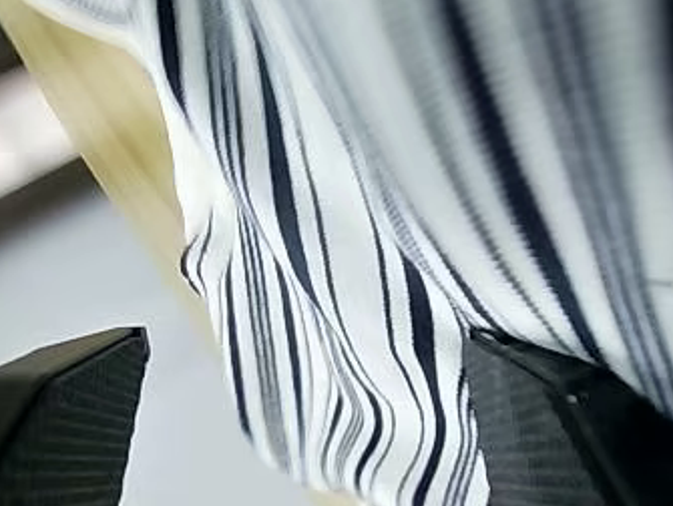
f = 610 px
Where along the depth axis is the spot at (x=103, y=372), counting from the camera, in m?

Roughly 0.084 meters

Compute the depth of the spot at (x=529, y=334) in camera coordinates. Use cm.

Roughly 8.2 centimeters

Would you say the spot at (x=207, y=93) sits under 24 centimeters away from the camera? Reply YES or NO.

YES

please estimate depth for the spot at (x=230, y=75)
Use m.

Roughly 0.103 meters

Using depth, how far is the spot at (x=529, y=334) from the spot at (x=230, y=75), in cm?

Roughly 6.3 centimeters

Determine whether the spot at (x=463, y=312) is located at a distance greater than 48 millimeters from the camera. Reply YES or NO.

YES

